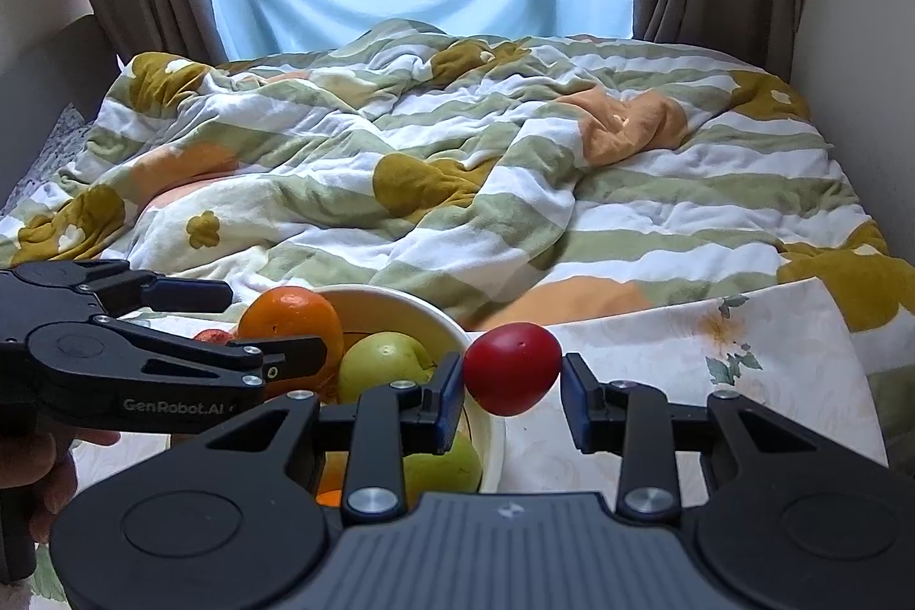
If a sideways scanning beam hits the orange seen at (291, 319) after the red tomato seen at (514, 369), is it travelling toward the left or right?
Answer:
left
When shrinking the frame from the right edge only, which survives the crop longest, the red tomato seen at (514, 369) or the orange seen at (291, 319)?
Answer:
the orange
